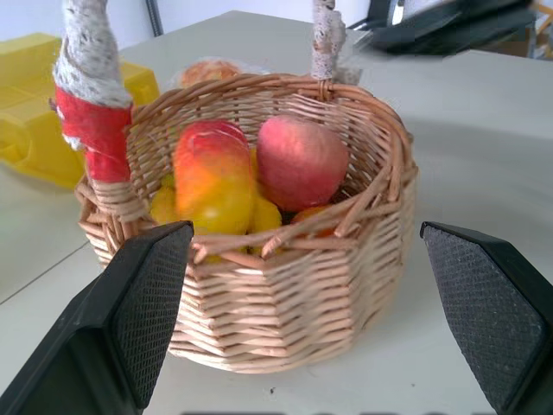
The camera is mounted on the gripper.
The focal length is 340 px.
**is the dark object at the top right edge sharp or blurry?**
blurry

**How far apart, point to point, are the elongated mango at <212, 178> and the spot at <278, 86>?**
12.5 cm

**How far from the camera would you say the elongated mango at <212, 178> is?**
19.0 cm

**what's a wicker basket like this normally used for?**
holding or carrying things

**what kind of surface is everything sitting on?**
it's all on a plain, light-colored tabletop.

